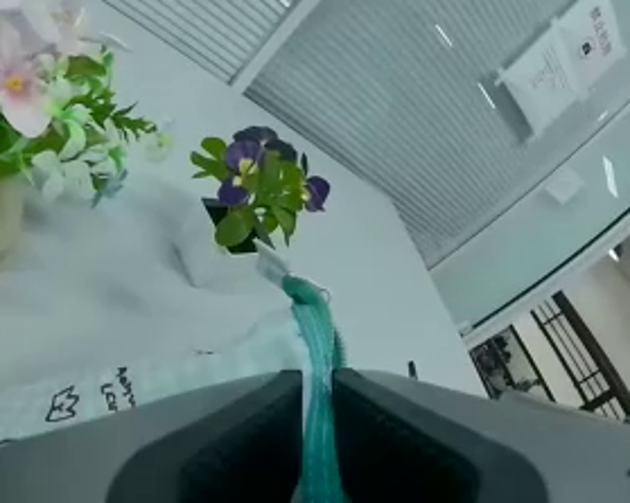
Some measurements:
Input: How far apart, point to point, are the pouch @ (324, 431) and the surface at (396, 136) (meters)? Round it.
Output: Around 0.95 m.
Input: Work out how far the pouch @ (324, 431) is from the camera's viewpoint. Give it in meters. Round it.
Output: Around 0.10 m.
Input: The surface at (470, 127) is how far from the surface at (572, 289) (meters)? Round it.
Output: Around 4.62 m.
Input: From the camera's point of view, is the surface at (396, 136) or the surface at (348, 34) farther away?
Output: The surface at (396, 136).
